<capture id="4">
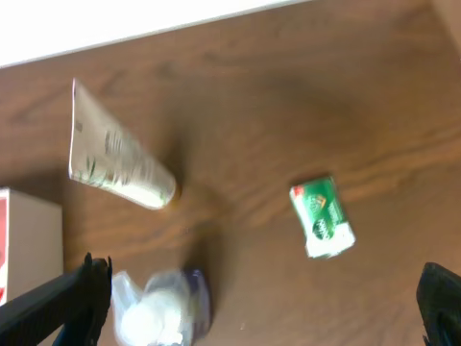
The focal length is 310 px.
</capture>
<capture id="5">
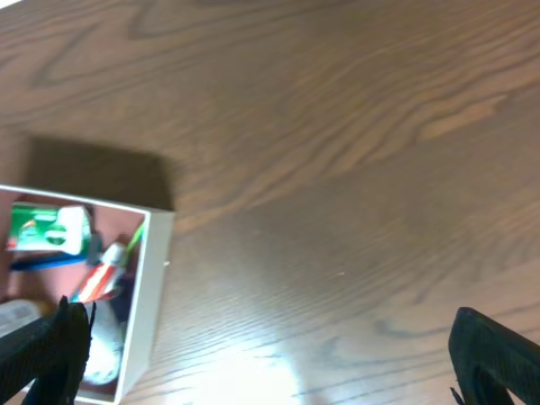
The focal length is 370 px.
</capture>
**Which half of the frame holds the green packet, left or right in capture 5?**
left

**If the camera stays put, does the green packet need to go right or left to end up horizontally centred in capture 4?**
left

